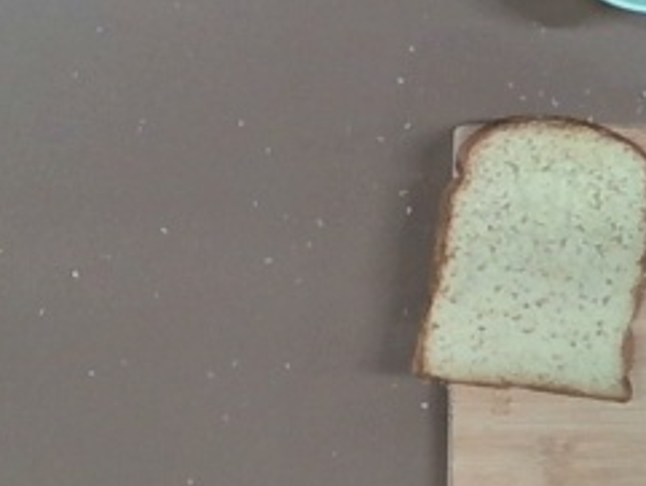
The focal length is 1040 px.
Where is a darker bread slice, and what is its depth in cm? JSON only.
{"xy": [545, 237], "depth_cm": 51.9}
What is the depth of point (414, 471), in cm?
58.2
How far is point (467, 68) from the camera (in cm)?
53.4
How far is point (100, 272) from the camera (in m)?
0.562
